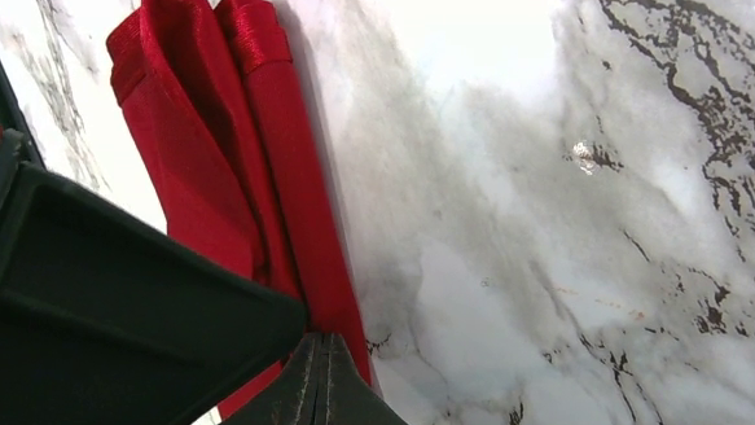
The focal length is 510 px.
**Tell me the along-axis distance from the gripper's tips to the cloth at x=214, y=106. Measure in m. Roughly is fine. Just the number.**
0.05

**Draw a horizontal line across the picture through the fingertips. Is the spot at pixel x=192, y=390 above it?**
no

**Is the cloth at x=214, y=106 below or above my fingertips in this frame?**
above

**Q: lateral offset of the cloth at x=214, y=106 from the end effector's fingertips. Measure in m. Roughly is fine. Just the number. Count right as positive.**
-0.03

